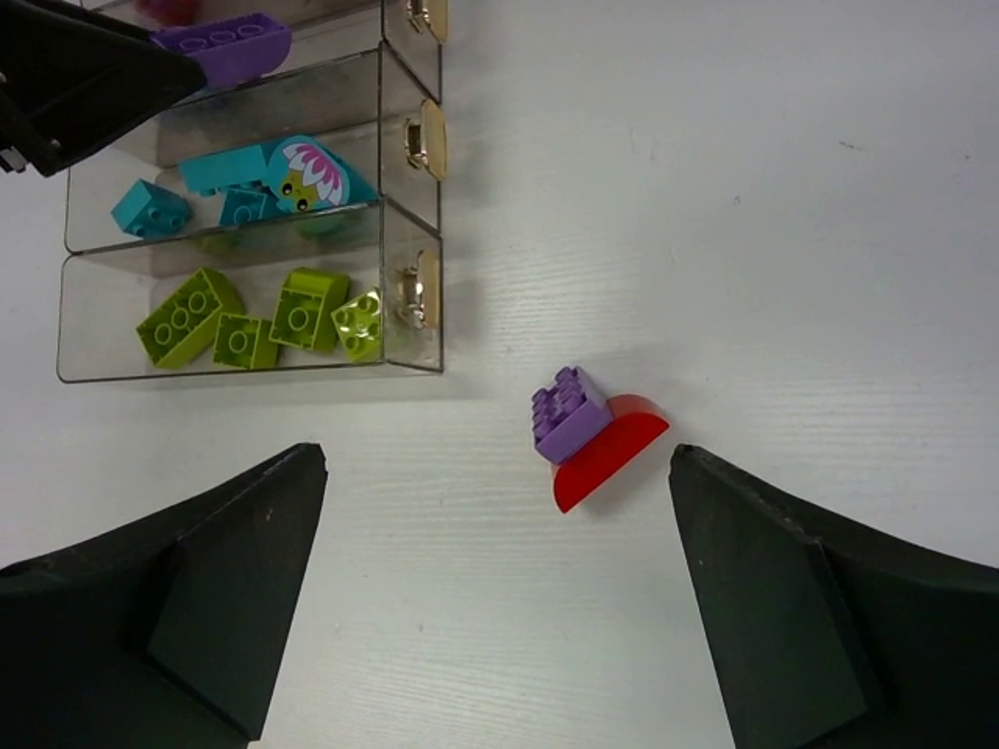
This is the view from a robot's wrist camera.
To place the lime green brick near (178,331) at the purple brick near (570,414), the robot would have to move it horizontally to the right in the image.
toward the lime green brick near (178,331), the camera-relative depth direction for the purple brick near (570,414): farther
